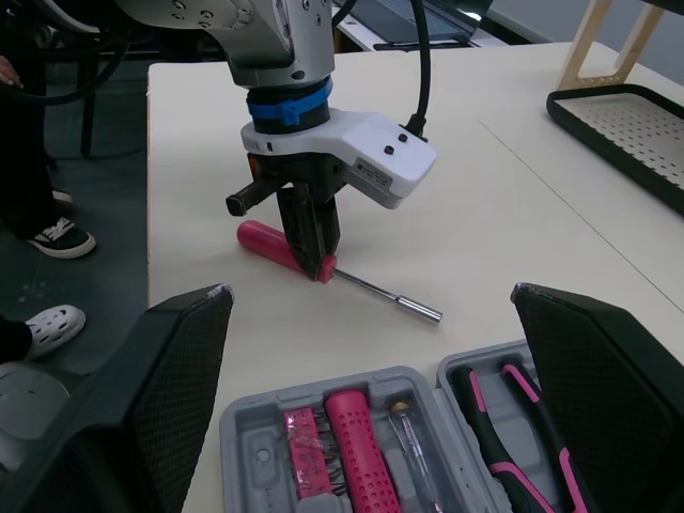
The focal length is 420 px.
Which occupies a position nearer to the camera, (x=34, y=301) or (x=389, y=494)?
(x=389, y=494)

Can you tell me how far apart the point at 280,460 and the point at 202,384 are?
16.7cm

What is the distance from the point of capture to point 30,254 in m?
1.196

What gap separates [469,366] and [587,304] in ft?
0.631

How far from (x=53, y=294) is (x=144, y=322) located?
1.272 meters

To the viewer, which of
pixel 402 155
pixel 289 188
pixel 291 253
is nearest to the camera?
pixel 402 155

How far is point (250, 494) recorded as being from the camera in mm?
212

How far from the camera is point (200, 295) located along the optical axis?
87 mm

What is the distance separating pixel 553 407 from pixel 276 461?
0.585 feet

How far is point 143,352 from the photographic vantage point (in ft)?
0.212

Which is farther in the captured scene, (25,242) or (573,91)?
(25,242)

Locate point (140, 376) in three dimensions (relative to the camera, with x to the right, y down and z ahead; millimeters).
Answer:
(-29, 17, 60)

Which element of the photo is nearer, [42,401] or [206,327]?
[206,327]

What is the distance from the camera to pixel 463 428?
229 mm

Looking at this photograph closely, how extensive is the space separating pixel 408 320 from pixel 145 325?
0.801 ft

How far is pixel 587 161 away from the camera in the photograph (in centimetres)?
46.2

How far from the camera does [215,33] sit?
22.0cm

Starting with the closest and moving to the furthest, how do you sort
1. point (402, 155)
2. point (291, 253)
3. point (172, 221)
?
point (402, 155)
point (291, 253)
point (172, 221)

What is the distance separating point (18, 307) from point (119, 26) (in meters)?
1.137

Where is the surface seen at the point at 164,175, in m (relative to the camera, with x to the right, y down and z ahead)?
(-0.178, -0.082, 0.415)

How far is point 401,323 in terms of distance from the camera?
0.297m

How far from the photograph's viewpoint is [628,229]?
384 millimetres

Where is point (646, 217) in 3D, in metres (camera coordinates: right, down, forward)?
(0.294, -0.039, 0.399)
